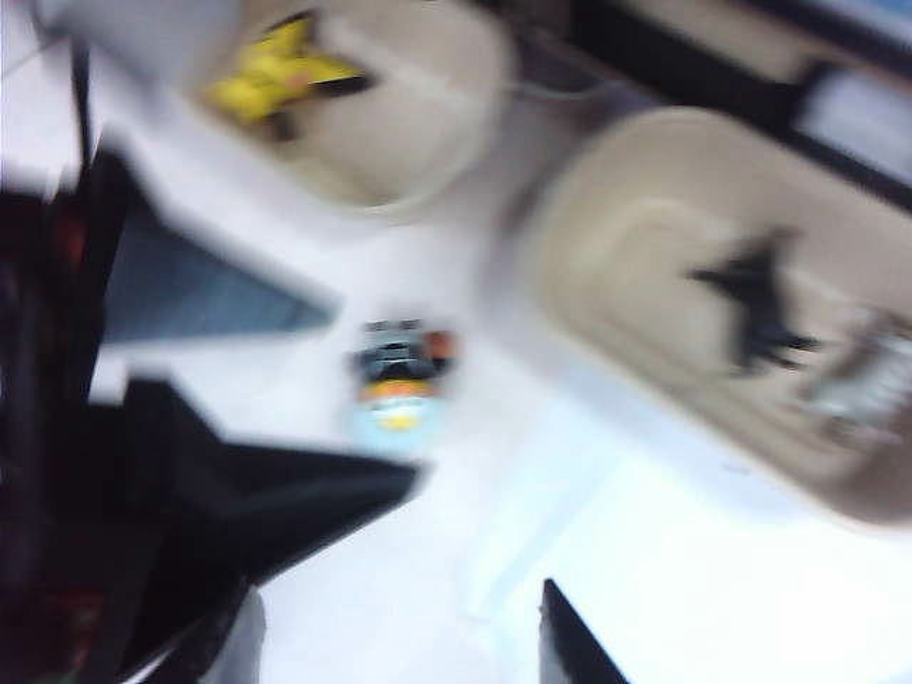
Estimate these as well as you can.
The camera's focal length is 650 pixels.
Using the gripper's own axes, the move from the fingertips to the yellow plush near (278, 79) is 10cm to the left, 2cm up and 31cm forward.
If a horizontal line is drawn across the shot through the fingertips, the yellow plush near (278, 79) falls above it.
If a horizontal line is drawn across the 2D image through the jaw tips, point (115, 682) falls below it.
